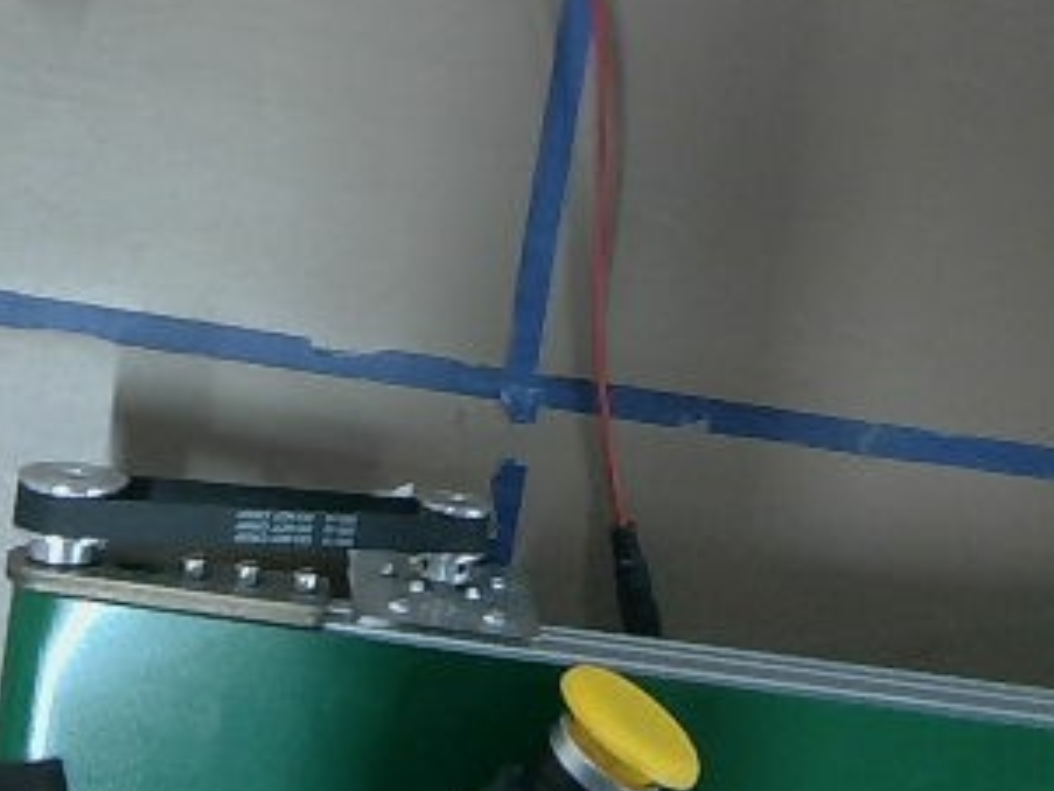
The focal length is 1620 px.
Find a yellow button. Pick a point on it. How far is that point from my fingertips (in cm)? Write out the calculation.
Where the fingertips would meet: pixel (552, 787), depth ~ 16.0 cm
Yellow button: pixel (621, 726), depth ~ 38.1 cm
Forward = object depth - fingertip depth = 38.1 - 16.0 = 22.1 cm
Right of the fingertips ~ 3.3 cm
Down from the fingertips ~ 6.5 cm
Total distance = sqrt(forward**2 + right**2 + down**2) = sqrt(22.1**2 + 3.3**2 + 6.5**2) = 23.3 cm
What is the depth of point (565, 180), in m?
0.472
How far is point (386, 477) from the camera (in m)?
0.476
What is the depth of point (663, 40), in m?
0.470
